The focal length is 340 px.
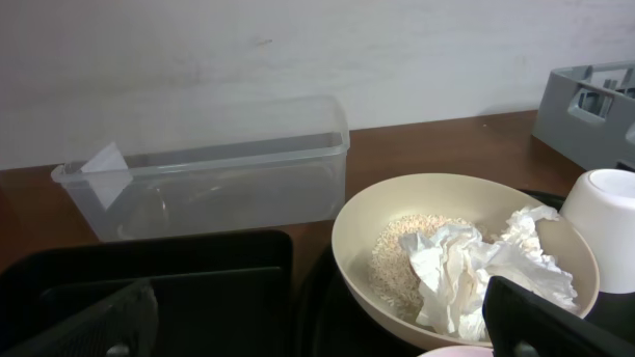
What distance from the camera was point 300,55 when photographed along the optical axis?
56.4cm

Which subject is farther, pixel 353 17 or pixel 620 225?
pixel 353 17

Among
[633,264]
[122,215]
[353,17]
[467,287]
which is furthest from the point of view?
[353,17]

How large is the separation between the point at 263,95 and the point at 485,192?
15.78 inches

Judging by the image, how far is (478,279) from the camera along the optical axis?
0.24 metres

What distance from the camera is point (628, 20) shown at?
1.867 ft

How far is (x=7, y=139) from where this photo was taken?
0.60 m

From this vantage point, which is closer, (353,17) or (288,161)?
(288,161)

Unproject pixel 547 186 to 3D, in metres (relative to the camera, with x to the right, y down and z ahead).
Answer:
(0.291, 0.010, 0.419)

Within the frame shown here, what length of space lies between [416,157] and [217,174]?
12.15 inches

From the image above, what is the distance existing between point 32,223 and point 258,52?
406 mm

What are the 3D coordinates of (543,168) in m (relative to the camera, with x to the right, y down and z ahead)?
(0.311, -0.014, 0.456)

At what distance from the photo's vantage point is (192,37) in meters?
0.54

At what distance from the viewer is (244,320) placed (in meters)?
0.29

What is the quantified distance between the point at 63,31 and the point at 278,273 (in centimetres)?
50.9

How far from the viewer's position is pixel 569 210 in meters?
0.28

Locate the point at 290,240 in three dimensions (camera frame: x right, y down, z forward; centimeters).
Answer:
(-2.5, 5.8, 32.0)

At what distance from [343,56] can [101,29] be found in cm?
38.1

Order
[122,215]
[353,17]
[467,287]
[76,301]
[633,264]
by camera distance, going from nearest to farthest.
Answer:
[467,287] → [633,264] → [76,301] → [122,215] → [353,17]

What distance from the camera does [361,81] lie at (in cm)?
59.3

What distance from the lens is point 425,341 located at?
0.22m

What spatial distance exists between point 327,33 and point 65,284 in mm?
486

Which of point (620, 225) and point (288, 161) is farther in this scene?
point (288, 161)
